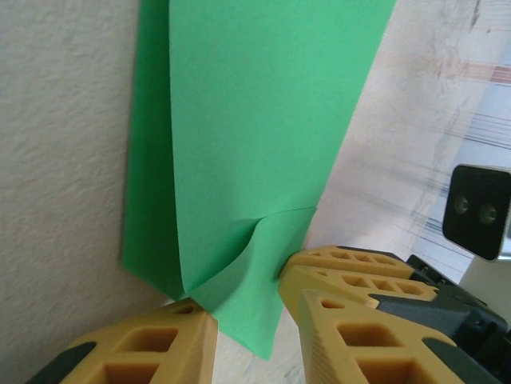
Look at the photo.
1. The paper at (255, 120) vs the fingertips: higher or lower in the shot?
higher
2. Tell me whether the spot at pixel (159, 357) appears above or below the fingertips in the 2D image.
below
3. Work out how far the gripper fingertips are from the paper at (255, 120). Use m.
about 0.054 m
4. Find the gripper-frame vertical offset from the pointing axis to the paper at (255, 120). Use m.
up 0.051 m
